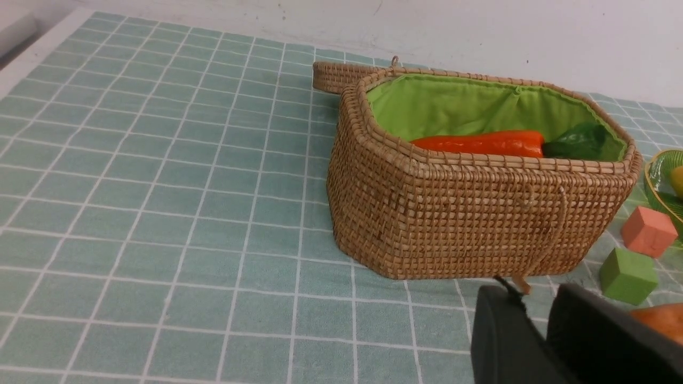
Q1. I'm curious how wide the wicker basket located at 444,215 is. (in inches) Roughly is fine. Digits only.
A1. 10

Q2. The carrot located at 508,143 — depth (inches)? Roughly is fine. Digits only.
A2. 18

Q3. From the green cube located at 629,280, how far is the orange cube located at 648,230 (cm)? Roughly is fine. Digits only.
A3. 9

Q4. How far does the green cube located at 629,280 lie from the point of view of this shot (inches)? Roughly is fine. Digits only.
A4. 17

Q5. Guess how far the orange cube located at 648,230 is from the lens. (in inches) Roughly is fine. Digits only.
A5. 19

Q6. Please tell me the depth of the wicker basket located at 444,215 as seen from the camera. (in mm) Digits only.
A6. 382

